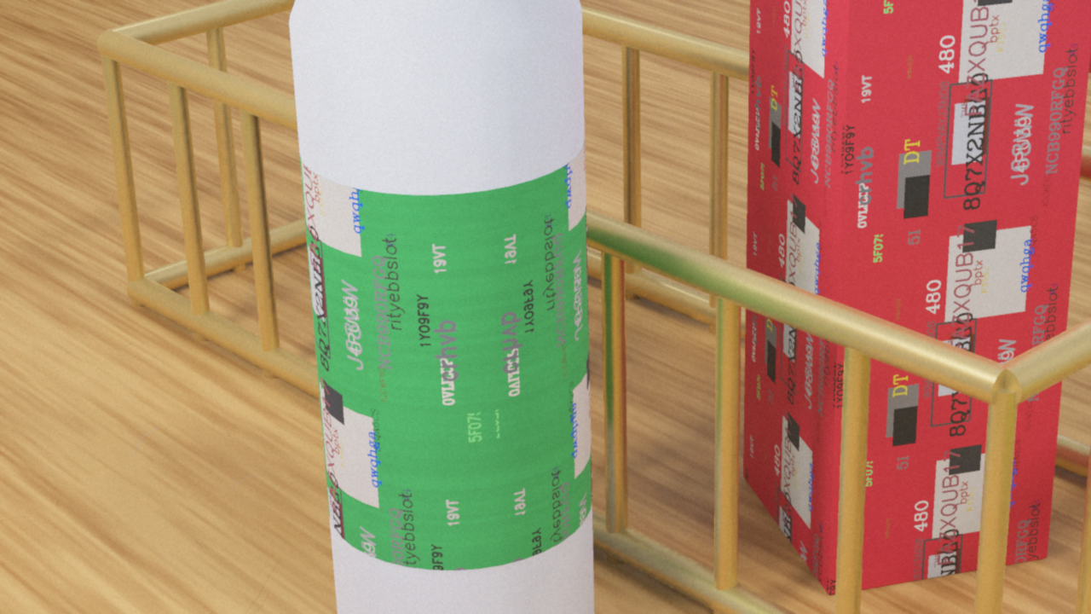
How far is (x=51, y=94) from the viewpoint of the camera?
1.073m

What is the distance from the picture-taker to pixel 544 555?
57.2cm

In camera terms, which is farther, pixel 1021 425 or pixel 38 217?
pixel 38 217

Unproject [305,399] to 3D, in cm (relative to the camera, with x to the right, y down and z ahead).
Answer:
(-8.7, 3.3, 74.8)

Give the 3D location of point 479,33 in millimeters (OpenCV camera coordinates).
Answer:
(-16, -67, 505)

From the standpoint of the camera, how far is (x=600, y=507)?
2.204 feet

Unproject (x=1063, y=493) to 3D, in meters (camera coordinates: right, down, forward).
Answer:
(0.168, 0.061, 0.672)

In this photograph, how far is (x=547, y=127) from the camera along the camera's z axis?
52.4cm

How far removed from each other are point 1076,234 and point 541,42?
16.53 inches

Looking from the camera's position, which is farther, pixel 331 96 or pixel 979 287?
pixel 979 287

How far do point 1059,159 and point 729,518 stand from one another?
0.452ft

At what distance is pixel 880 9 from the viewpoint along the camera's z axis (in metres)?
0.546

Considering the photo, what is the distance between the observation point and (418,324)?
533mm

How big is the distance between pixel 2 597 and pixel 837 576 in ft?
0.838

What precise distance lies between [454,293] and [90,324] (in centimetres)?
32.3

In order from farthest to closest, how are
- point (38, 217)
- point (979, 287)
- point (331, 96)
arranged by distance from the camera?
point (38, 217)
point (979, 287)
point (331, 96)

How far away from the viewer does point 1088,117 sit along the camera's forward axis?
3.274 ft

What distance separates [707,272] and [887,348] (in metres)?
0.063

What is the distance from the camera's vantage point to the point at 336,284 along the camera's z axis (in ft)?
1.778

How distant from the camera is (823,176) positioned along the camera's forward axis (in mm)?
578

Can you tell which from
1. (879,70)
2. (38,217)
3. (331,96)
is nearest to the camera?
(331,96)

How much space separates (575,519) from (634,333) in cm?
21.8
